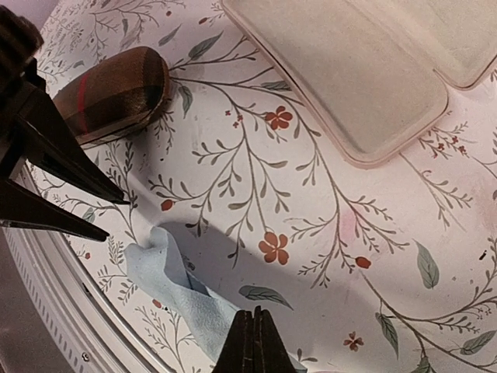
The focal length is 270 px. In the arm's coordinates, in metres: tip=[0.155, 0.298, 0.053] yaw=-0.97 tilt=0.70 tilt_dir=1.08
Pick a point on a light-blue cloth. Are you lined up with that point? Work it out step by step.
Light-blue cloth: at (206, 312)
Where the gripper would land if lowered straight down: (283, 293)
Offset right in the picture: about -0.027 m
Offset up in the picture: about -0.003 m
Picture right, in the arm's axes = (cos(yaw), sin(yaw)) = (cos(-0.97), sin(-0.97)) = (0.565, -0.825)
Picture up, in the arm's axes = (-sin(yaw), cos(yaw)) = (0.825, 0.565)
Move = offset right * picture right + offset up * picture up = -0.027 * (0.565, -0.825) + (-0.003) * (0.825, 0.565) = (-0.018, 0.021) m
Goal = tip + move = (0.155, 0.298) + (-0.018, 0.021) = (0.137, 0.319) m
Length of the move = sqrt((-0.018)^2 + 0.021^2) = 0.028 m
Lined up (within 0.02 m)? 0.028 >= 0.02, so no
